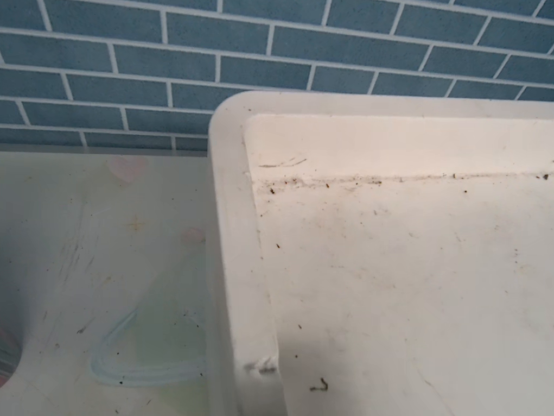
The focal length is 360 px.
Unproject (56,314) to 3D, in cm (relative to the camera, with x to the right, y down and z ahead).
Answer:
(-22.1, 10.1, 37.0)

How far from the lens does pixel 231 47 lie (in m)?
0.456

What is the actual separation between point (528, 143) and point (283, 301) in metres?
0.163

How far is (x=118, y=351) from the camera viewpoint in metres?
0.355

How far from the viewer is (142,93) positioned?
48.8 cm

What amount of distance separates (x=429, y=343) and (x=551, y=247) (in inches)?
3.80

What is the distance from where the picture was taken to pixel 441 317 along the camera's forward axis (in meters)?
0.148

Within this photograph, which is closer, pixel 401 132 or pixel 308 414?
pixel 308 414

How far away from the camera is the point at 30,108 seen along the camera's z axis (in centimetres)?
48.4

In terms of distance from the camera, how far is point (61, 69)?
1.489 feet

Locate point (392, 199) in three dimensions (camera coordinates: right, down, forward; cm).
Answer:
(5.9, -0.3, 18.5)

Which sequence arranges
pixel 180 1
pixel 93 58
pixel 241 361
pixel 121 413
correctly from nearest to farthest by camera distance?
pixel 241 361, pixel 121 413, pixel 180 1, pixel 93 58

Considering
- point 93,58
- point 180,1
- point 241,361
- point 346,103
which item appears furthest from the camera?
point 93,58

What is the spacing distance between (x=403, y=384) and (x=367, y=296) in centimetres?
3.4

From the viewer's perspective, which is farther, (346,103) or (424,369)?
(346,103)

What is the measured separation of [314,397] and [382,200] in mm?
99

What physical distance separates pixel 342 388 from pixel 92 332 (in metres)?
0.320

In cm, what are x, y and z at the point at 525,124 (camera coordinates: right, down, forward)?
(13.0, -4.0, 18.9)

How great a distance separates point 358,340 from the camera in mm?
137

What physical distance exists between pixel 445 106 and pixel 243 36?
1.059 ft

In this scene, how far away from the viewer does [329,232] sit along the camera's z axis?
0.547 ft

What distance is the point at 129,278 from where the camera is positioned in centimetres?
40.4

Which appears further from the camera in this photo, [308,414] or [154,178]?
[154,178]
